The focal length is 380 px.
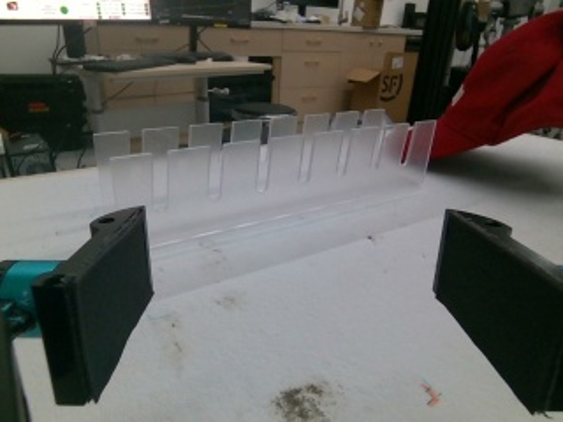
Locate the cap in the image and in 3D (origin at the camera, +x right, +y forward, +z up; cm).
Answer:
[549,80], at (26.9, 40.1, 13.2)

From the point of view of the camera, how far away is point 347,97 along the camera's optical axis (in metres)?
3.380

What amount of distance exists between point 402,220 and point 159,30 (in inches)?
97.07

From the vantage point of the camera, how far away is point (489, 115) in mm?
424

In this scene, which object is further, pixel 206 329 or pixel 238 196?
pixel 238 196

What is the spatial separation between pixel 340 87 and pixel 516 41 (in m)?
3.025

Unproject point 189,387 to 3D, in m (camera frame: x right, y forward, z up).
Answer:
(-0.040, 0.162, -0.076)

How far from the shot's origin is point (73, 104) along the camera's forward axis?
2317 mm

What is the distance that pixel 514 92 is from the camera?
0.414 meters

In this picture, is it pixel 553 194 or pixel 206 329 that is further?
pixel 553 194

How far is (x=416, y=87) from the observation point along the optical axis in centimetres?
157.6

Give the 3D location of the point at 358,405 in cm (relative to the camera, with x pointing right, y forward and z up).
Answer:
(3.1, 16.0, -8.1)

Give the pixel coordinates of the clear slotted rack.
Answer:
(261, 166)

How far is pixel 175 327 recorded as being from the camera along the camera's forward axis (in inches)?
7.61

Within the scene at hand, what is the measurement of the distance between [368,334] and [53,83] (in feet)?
8.575

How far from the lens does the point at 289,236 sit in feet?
0.941

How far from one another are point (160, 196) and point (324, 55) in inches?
123.68

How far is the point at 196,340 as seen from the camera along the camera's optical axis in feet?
0.613

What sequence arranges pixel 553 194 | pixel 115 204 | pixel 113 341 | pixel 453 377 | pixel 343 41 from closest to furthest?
pixel 113 341
pixel 453 377
pixel 115 204
pixel 553 194
pixel 343 41
